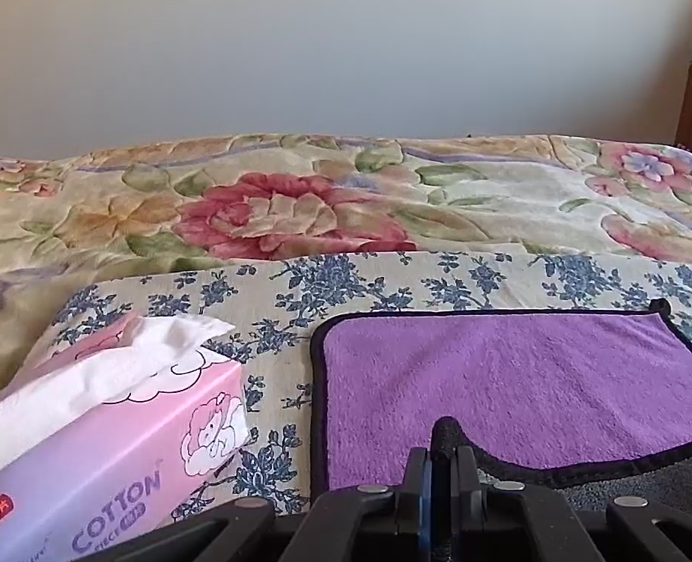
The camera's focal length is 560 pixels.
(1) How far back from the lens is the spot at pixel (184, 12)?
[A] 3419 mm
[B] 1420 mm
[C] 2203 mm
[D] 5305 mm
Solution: [B]
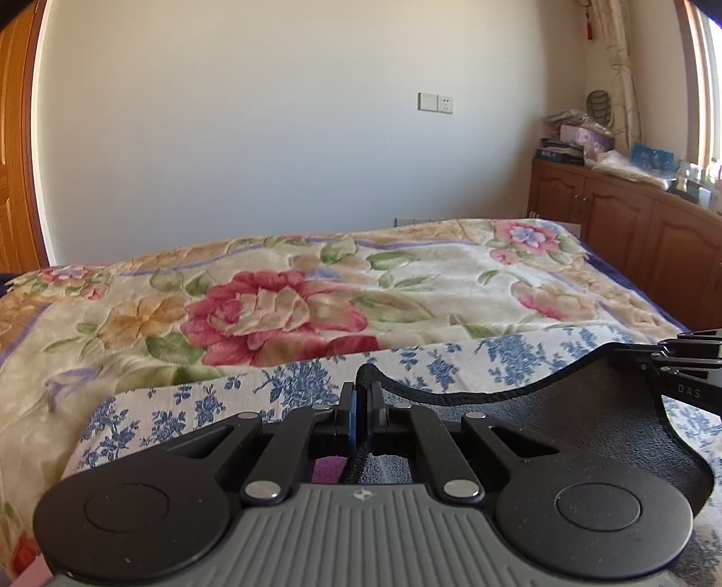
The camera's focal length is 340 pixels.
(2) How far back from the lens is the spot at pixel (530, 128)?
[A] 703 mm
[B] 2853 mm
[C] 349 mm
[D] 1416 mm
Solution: [D]
